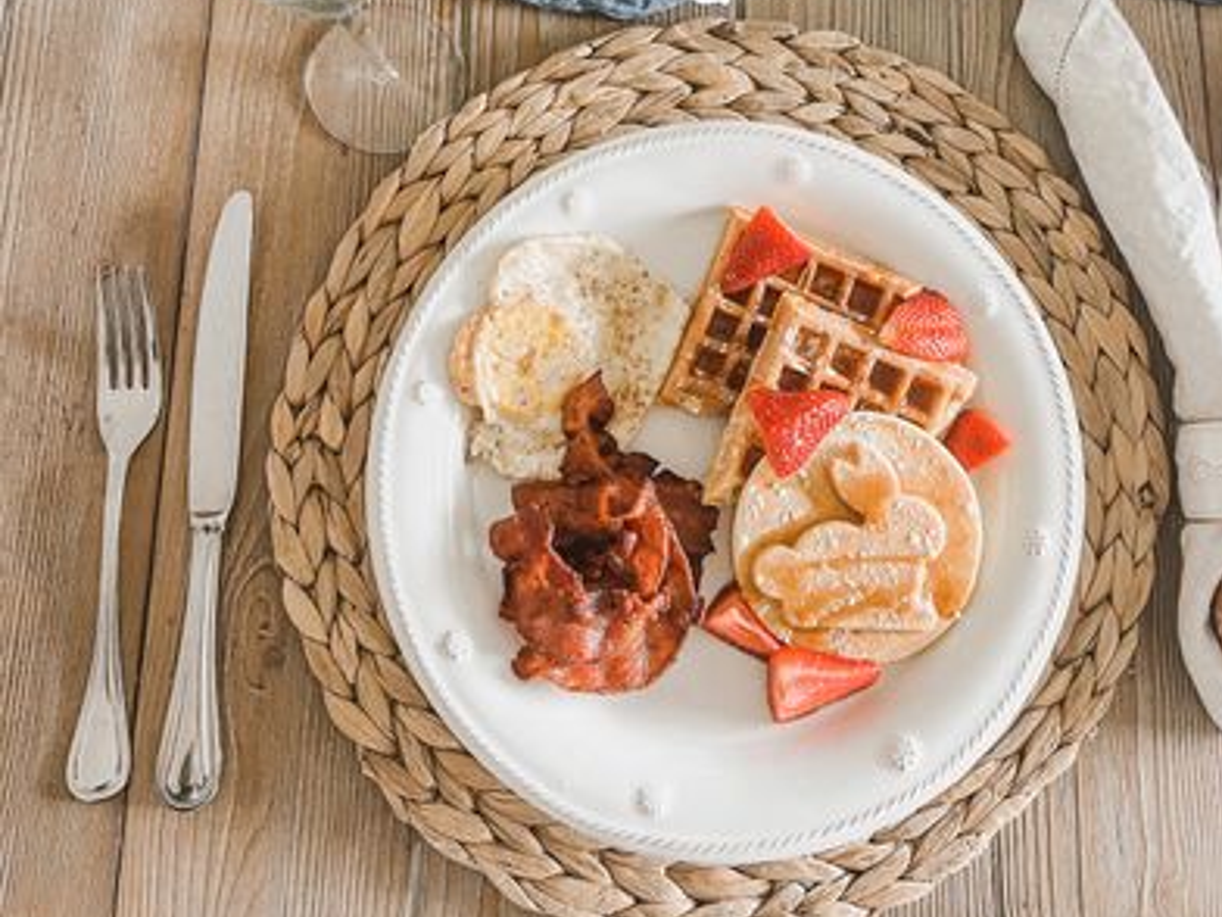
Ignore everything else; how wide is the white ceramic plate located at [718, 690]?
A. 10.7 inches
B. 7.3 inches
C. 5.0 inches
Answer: A. 10.7 inches
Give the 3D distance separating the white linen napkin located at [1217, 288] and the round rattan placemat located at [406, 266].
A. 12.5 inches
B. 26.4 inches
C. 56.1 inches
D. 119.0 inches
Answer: A. 12.5 inches
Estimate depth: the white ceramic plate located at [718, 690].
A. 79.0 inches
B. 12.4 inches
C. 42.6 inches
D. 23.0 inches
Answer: C. 42.6 inches
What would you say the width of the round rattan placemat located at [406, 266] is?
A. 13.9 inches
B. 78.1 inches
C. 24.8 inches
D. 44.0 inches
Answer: A. 13.9 inches
